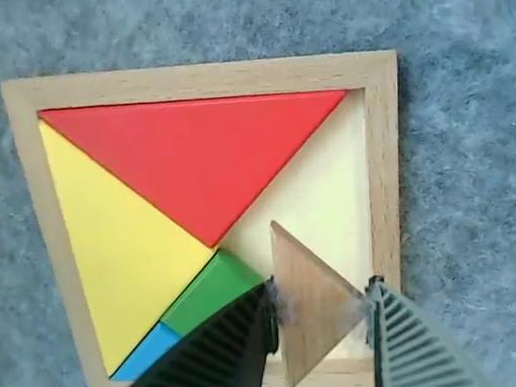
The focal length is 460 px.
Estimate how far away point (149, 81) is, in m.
0.14
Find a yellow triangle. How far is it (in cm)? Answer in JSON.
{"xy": [113, 254], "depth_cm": 16.2}
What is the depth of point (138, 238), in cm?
15.9
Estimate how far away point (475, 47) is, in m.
0.14
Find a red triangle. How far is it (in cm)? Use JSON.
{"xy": [194, 153], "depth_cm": 14.5}
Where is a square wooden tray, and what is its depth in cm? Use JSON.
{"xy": [382, 165], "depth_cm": 14.2}
